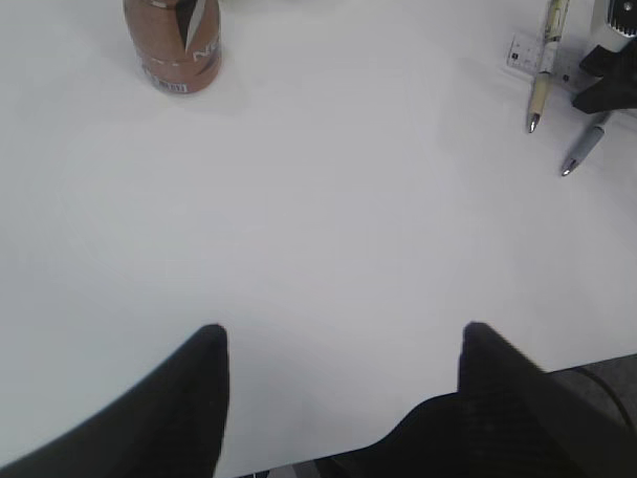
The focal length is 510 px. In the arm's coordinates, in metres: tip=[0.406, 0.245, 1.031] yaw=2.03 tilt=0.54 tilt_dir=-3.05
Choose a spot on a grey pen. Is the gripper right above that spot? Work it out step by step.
Grey pen: at (581, 150)
Where the gripper would land: (263, 314)
Offset right in the picture ≈ 0.275 m
Offset up in the picture ≈ 0.144 m
Picture right, in the arm's axes = (cos(yaw), sin(yaw)) = (cos(2.03), sin(2.03)) = (-0.443, 0.896)
Picture up, in the arm's axes = (-sin(yaw), cos(yaw)) = (-0.896, -0.443)
Move = offset right × picture right + offset up × picture up = 0.275 × (-0.443, 0.896) + 0.144 × (-0.896, -0.443) = (-0.251, 0.183) m
New position = tip + move = (0.406, 0.245) + (-0.251, 0.183) = (0.155, 0.428) m
Length of the move = √((-0.251)² + 0.183²) = 0.311 m
Lined up (within 0.02 m)? 0.311 ≥ 0.02, so no
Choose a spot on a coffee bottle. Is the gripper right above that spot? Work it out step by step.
Coffee bottle: at (173, 38)
Where the gripper would land: (263, 314)
Offset right in the picture ≈ -0.063 m
Offset up in the picture ≈ 0.165 m
Picture right, in the arm's axes = (cos(yaw), sin(yaw)) = (cos(2.03), sin(2.03)) = (-0.443, 0.896)
Picture up, in the arm's axes = (-sin(yaw), cos(yaw)) = (-0.896, -0.443)
Move = offset right × picture right + offset up × picture up = -0.063 × (-0.443, 0.896) + 0.165 × (-0.896, -0.443) = (-0.120, -0.130) m
New position = tip + move = (0.406, 0.245) + (-0.120, -0.130) = (0.286, 0.115) m
Length of the move = √((-0.120)² + (-0.130)²) = 0.177 m
Lined up (within 0.02 m)? 0.177 ≥ 0.02, so no
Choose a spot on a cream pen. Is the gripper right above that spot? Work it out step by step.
Cream pen: at (545, 69)
Where the gripper would land: (263, 314)
Offset right in the picture ≈ 0.244 m
Offset up in the picture ≈ 0.215 m
Picture right, in the arm's axes = (cos(yaw), sin(yaw)) = (cos(2.03), sin(2.03)) = (-0.443, 0.896)
Picture up, in the arm's axes = (-sin(yaw), cos(yaw)) = (-0.896, -0.443)
Move = offset right × picture right + offset up × picture up = 0.244 × (-0.443, 0.896) + 0.215 × (-0.896, -0.443) = (-0.301, 0.123) m
New position = tip + move = (0.406, 0.245) + (-0.301, 0.123) = (0.105, 0.368) m
Length of the move = √((-0.301)² + 0.123²) = 0.325 m
Lined up (within 0.02 m)? 0.325 ≥ 0.02, so no
